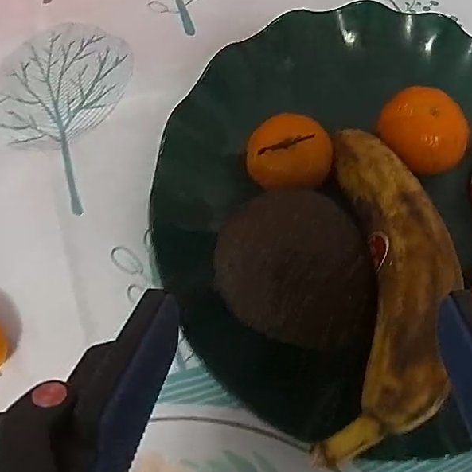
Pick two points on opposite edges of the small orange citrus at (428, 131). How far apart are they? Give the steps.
Actual size ≈ 4.6 cm
Endpoints: (394, 95), (458, 162)
Size in pixels = √((458 - 394)² + (162 - 95)²) = 93 px
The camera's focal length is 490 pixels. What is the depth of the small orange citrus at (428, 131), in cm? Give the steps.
Depth = focal length · actual size / size in pixels = 490 · 4.6 / 93 = 24.2 cm
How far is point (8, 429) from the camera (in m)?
0.065
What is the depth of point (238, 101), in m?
0.246
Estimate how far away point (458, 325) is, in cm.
10.2
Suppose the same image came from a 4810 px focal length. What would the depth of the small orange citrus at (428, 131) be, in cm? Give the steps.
Depth = focal length · actual size / size in pixels = 4810 · 4.6 / 93 = 237.9 cm
